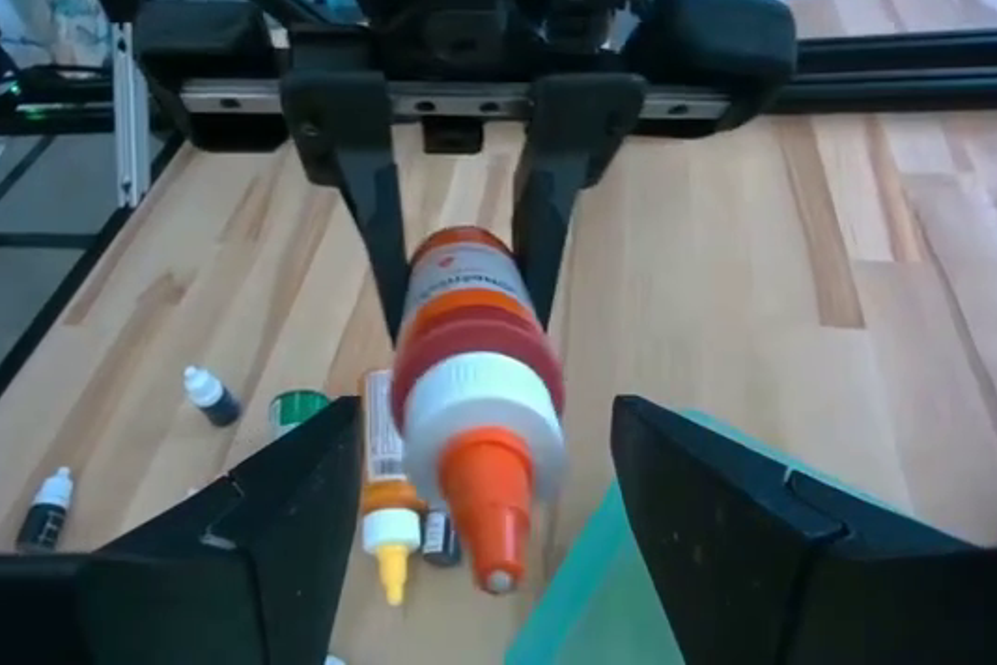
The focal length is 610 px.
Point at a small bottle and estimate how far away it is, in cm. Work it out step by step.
Pixel: (211, 396)
Edge pixels: (185, 369), (233, 421)
Size in pixels = sqrt((233 - 185)^2 + (421 - 369)^2) = 71 px
Real size ≈ 4.4 cm
Depth = focal length * real size / size in pixels = 610 * 4.4 / 71 = 37.8 cm
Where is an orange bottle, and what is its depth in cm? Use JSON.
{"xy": [477, 372], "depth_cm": 10.9}
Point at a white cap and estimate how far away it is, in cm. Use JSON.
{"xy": [55, 494], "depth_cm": 34.6}
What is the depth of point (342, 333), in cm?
40.5
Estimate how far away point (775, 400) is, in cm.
32.6
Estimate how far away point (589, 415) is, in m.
0.34
